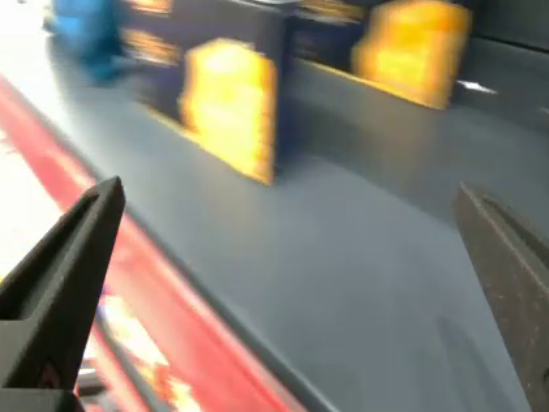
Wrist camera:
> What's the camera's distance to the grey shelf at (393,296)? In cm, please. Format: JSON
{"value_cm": 23.4}
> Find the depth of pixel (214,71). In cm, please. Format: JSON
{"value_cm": 29.8}
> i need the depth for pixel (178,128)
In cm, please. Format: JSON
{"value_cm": 35.3}
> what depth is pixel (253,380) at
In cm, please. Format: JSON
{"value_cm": 21.1}
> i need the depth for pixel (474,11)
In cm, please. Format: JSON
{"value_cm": 37.5}
